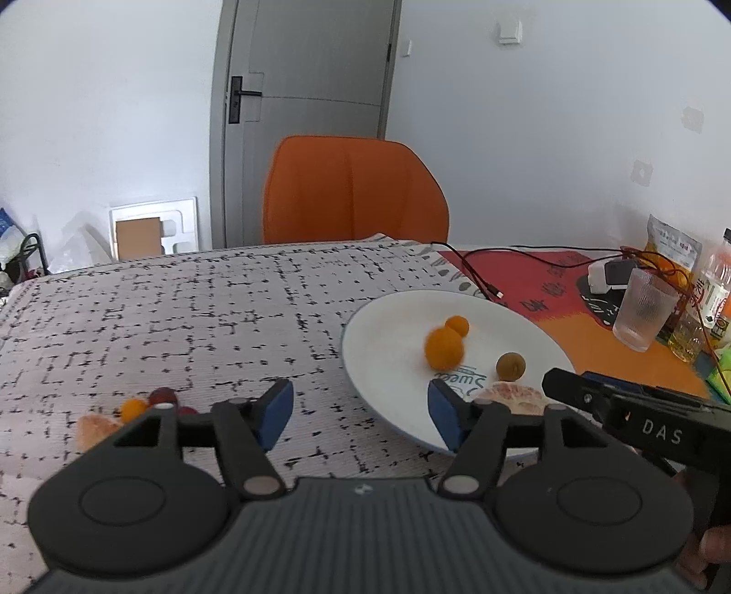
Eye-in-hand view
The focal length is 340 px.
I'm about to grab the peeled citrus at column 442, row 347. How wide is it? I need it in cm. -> Roughly 3.3 centimeters.
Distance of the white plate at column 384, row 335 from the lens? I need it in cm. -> Somewhere near 29.9 centimeters.
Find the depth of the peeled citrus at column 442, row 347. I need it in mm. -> It's 275 millimeters away.
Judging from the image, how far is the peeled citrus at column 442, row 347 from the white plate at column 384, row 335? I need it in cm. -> The distance is about 5.4 centimeters.
